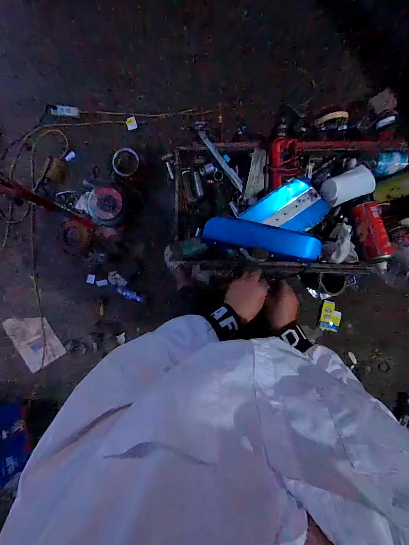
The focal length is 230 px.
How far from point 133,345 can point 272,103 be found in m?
0.745

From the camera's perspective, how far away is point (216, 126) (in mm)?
684

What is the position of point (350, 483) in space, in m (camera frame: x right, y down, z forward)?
(0.121, 0.175, 0.191)

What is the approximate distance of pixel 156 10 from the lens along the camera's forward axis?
1.676ft

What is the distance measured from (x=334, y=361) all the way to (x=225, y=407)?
31.3 cm

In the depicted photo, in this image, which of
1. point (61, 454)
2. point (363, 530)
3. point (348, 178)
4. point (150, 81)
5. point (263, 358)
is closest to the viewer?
point (363, 530)

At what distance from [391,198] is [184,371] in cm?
73.2

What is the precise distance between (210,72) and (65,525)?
85.5 centimetres

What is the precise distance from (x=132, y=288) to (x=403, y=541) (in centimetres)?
41.3

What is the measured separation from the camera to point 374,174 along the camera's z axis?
2.096 ft

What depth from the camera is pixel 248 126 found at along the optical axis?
0.691 meters

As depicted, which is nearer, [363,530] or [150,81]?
[363,530]

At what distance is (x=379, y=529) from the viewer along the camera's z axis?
15.1 cm

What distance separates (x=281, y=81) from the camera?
0.632 m

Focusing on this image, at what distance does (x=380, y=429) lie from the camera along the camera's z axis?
0.772ft

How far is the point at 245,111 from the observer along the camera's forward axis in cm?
67.2

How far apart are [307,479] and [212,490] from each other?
8.2 centimetres

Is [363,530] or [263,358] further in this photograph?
[263,358]

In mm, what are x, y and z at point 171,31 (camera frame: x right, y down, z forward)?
(-79, -580, 543)

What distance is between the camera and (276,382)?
0.277m

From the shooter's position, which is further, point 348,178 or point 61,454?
point 348,178

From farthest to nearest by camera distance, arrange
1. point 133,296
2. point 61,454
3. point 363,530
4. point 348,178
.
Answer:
point 348,178 → point 133,296 → point 61,454 → point 363,530

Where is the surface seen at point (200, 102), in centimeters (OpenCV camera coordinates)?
(-1.1, -48.8, 65.0)
